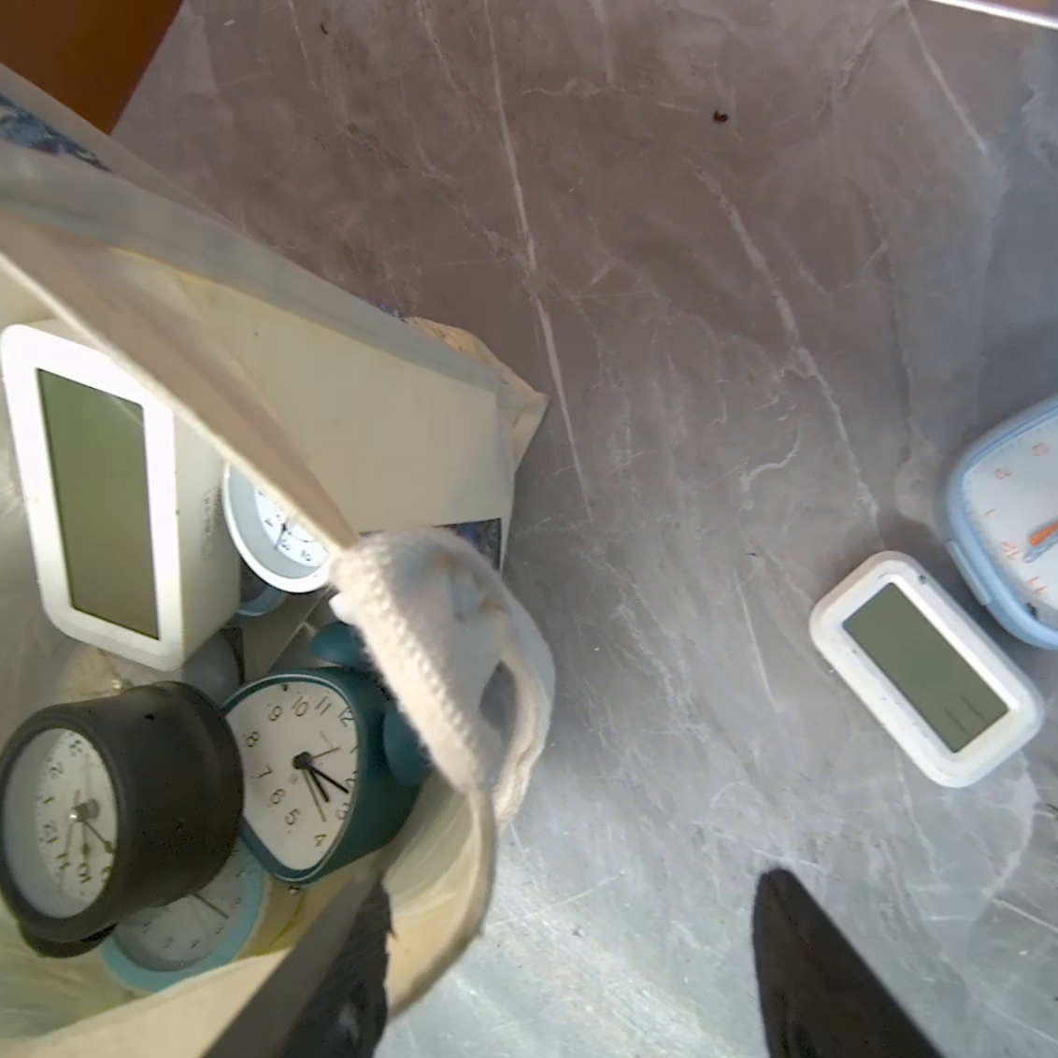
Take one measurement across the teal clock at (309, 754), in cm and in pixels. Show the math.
Physical size ≈ 9.0 cm
Opposite edges: (264, 678), (368, 852)
Apparent size = √((368 - 264)² + (852 - 678)²) = 203 px
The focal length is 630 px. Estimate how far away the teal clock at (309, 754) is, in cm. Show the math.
Depth = focal length · physical size / apparent size = 630 · 9.0 / 203 = 27.9 cm
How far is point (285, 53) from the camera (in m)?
0.467
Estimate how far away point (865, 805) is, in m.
0.289
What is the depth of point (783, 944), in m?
0.079
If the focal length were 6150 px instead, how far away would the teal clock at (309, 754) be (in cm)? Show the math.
Depth = focal length · physical size / apparent size = 6150 · 9.0 / 203 = 272.7 cm
